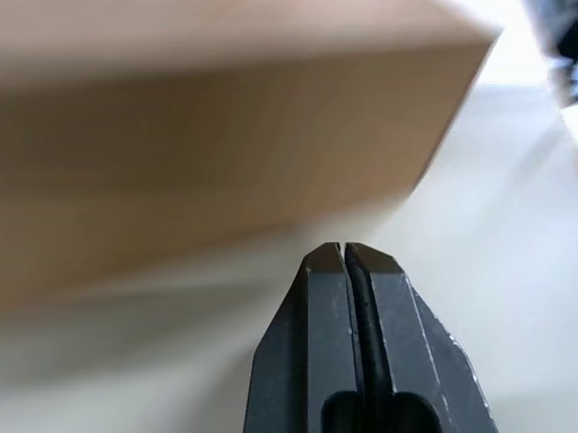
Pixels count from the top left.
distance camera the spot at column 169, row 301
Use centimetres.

9.7 cm

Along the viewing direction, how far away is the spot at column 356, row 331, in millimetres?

66 mm

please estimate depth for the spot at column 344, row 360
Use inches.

2.4 in

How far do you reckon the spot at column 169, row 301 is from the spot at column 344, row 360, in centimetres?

5.0 cm

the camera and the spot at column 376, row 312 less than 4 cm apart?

no

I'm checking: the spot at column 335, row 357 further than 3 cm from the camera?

yes

